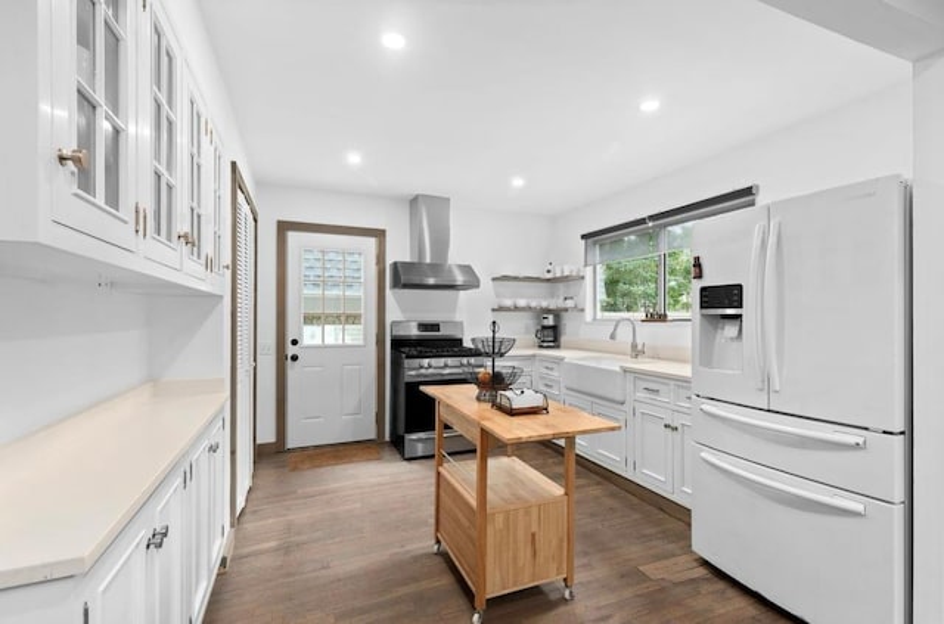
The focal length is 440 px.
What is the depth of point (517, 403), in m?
1.95
